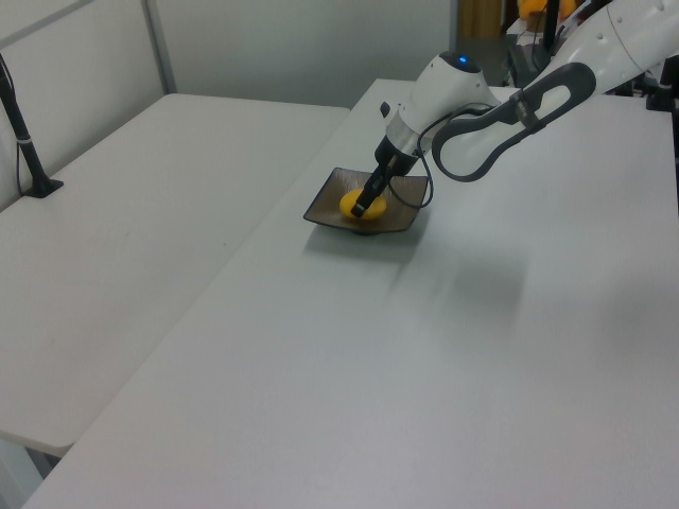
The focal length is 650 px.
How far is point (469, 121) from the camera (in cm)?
98.8
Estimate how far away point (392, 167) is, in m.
1.16
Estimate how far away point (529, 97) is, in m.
0.93
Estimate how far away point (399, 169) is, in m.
1.16
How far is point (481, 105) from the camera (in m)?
1.05
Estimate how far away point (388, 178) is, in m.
1.20
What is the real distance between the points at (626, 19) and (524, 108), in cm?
17.3
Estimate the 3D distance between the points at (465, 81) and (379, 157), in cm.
21.4
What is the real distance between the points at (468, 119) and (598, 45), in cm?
20.7
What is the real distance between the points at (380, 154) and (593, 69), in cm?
39.1
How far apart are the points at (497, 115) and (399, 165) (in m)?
0.24
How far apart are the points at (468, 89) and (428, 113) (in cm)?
7.5
